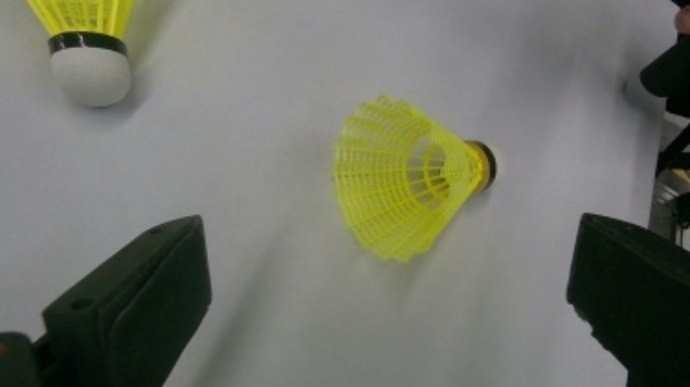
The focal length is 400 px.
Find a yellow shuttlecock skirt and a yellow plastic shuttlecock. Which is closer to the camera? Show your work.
Yellow shuttlecock skirt: pixel (74, 10), depth ≈ 14.8 cm
Yellow plastic shuttlecock: pixel (410, 171), depth ≈ 19.1 cm
Depths: 14.8 < 19.1
Answer: yellow shuttlecock skirt
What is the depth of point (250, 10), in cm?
20.9
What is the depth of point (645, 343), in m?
0.061
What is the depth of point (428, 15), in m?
0.247
